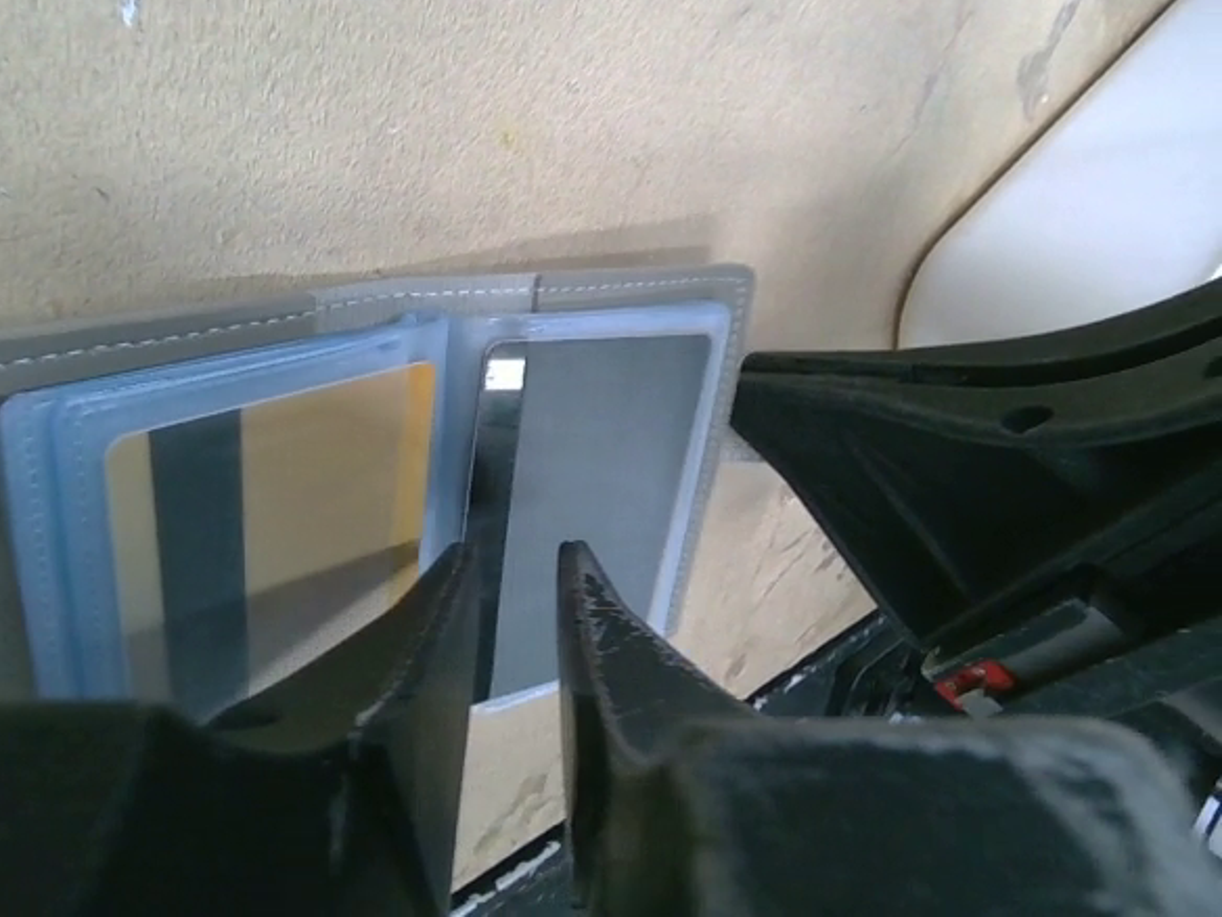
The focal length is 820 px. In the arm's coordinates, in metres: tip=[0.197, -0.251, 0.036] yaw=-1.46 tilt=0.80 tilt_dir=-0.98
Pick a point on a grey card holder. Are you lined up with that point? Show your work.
Grey card holder: pixel (609, 403)
Spot straight below the gripper: (468, 524)
Offset right in the picture: about 0.035 m
Offset up in the picture: about 0.016 m
Picture right, in the arm's axes = (cos(yaw), sin(yaw)) = (cos(-1.46), sin(-1.46)) = (0.111, -0.994)
Picture up, in the arm's axes = (-sin(yaw), cos(yaw)) = (0.994, 0.111)
Move = offset right * picture right + offset up * picture up = 0.035 * (0.111, -0.994) + 0.016 * (0.994, 0.111) = (0.020, -0.033) m
Goal = tip + move = (0.197, -0.251) + (0.020, -0.033) = (0.217, -0.284) m
Length of the move = sqrt(0.020^2 + (-0.033)^2) = 0.039 m
Lined up (within 0.02 m)? 0.039 >= 0.02, so no
